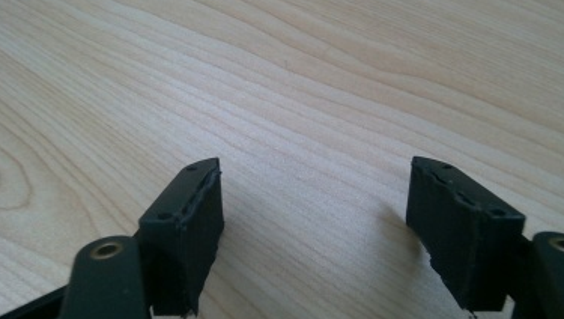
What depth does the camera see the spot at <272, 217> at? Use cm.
10.8cm
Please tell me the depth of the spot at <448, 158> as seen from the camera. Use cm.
12.0cm
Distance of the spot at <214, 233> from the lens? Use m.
0.086m
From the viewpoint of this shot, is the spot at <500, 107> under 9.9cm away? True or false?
false
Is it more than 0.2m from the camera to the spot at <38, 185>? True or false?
false
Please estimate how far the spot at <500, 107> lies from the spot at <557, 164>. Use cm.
3.0cm
